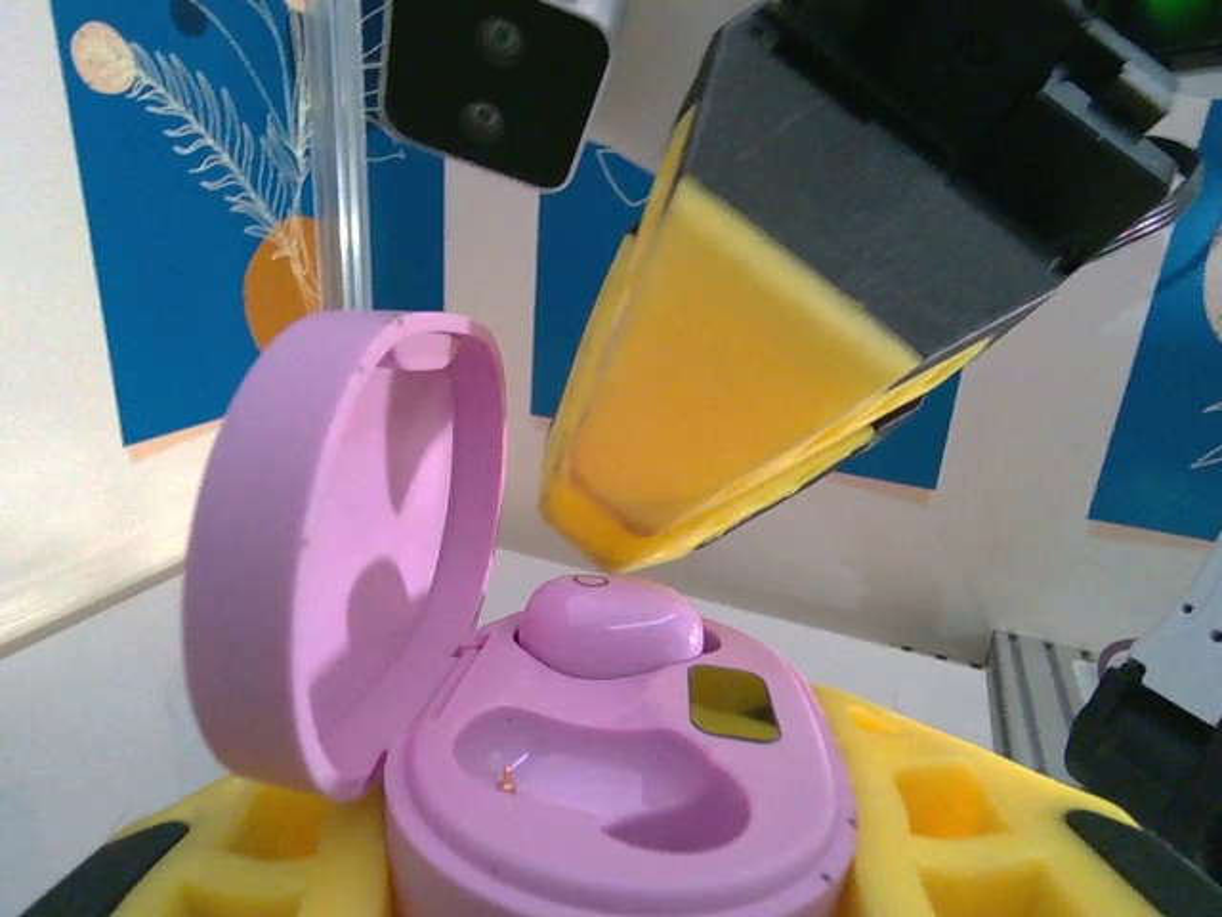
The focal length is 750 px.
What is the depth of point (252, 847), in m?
0.066
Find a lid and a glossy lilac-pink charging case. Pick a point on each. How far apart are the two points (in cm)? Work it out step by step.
Lid: at (340, 549), depth ≈ 6.8 cm
Glossy lilac-pink charging case: at (554, 778), depth ≈ 6.6 cm
Offset across the image ≈ 2.8 cm
Depth offset = 6.8 − 6.6 = 0.2 cm
Total distance = √(offset across the image² + depth offset²) = √(2.8² + 0.2²) = 2.8 cm
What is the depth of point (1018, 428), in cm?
64.5
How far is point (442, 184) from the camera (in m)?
0.786
